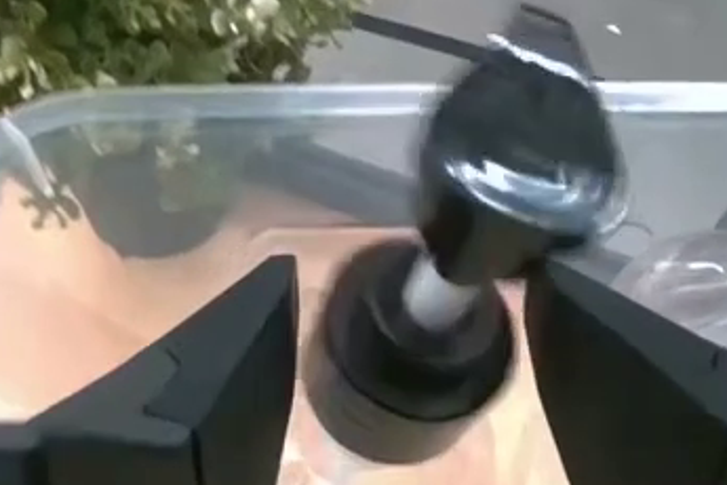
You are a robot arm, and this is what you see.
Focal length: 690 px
- claw alignment to the bottle cap near <489, 186>: 0.9 centimetres to the right / 2.2 centimetres up.
